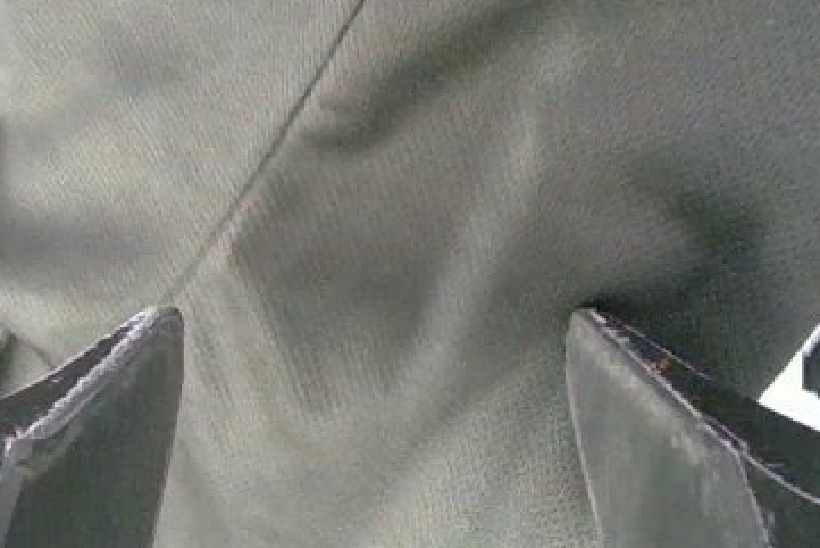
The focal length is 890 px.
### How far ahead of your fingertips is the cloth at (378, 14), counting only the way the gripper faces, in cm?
4.3 cm

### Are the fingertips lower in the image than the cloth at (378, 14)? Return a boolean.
true

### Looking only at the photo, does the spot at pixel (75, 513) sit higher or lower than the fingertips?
lower

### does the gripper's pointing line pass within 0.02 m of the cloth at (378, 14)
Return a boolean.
false

